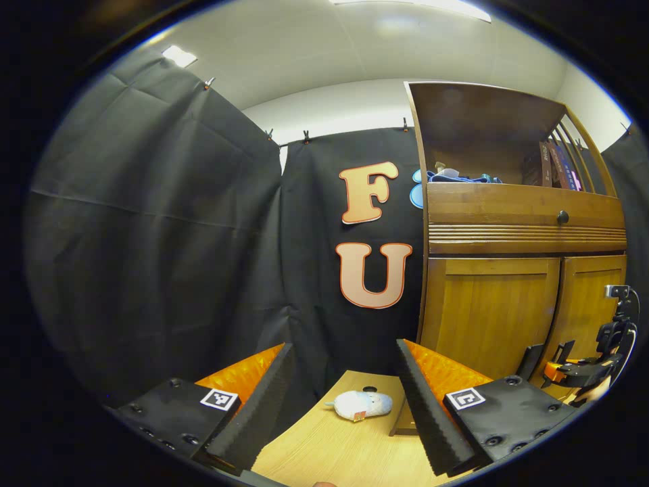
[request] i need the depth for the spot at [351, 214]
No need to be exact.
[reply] 91 cm.
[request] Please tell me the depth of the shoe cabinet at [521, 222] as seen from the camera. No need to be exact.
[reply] 25 cm.
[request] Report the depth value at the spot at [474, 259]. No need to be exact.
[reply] 29 cm.
